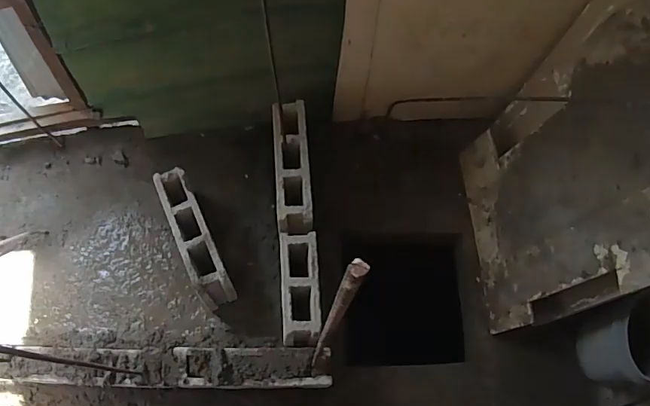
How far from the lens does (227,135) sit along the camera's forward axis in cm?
160.6

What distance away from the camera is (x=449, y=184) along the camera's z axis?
1.586m

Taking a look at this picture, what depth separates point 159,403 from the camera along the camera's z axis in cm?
115.3

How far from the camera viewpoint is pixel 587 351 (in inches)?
50.91

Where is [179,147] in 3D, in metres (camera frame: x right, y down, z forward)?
(-0.513, -0.206, 1.597)

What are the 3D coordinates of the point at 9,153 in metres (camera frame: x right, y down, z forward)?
(-1.239, -0.241, 1.533)

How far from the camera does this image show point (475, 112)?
163.0cm

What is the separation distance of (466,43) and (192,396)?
50.83 inches

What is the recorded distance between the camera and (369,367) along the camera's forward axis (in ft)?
4.409

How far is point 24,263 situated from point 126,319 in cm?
43.9

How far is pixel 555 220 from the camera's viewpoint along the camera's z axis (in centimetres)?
116.2

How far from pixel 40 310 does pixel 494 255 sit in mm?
1500

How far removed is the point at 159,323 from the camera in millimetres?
1306

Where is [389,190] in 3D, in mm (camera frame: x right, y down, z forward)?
(218, -45, 1578)

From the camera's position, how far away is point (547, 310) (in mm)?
1223
